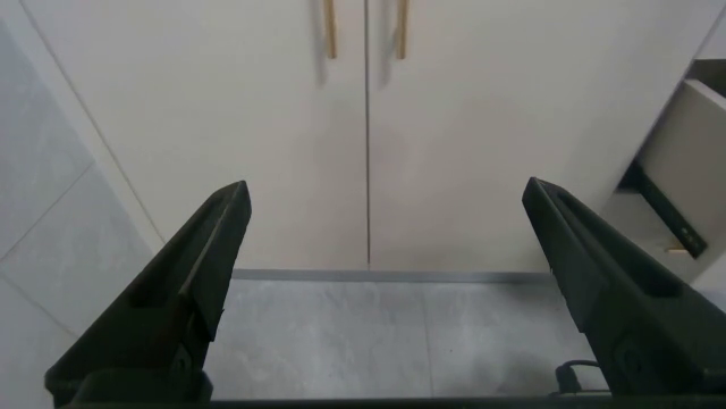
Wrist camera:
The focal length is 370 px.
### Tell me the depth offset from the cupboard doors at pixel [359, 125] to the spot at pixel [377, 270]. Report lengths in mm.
254 mm

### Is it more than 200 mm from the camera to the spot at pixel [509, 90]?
yes

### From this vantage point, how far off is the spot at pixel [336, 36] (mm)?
436 mm

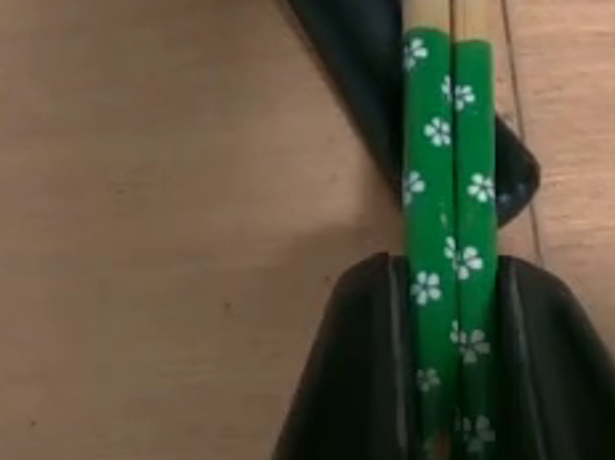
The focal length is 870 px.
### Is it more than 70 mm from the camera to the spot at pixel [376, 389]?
yes

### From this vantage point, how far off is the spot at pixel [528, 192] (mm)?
139 mm

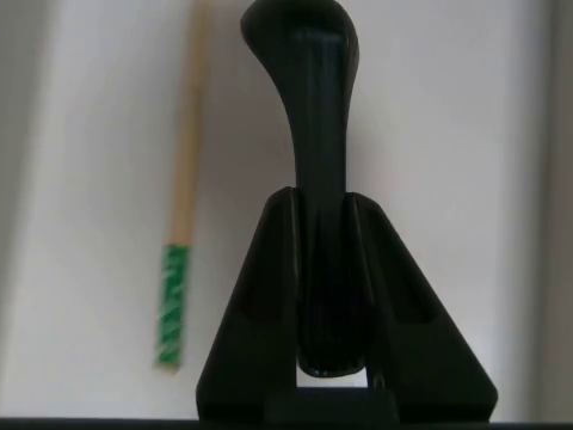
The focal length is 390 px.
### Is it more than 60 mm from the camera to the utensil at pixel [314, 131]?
yes

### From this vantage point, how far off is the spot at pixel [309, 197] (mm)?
127 mm

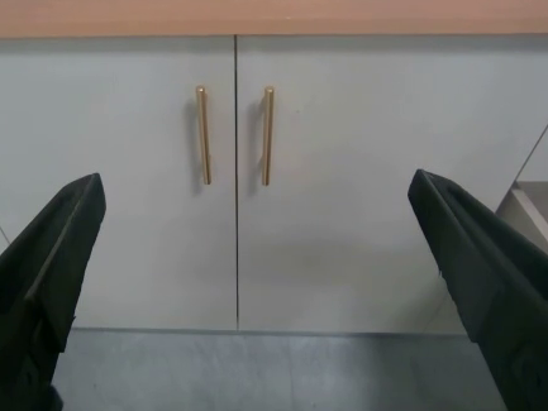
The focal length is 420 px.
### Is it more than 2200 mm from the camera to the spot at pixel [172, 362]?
no

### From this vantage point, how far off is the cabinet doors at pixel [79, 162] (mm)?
569 mm

